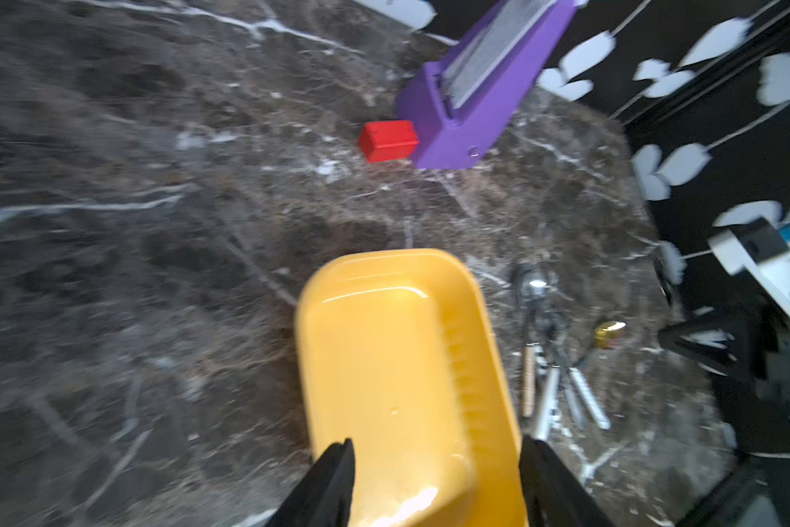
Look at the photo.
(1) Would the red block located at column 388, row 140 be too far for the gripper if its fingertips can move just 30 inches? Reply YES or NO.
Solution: NO
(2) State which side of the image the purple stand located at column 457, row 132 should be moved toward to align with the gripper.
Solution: Left
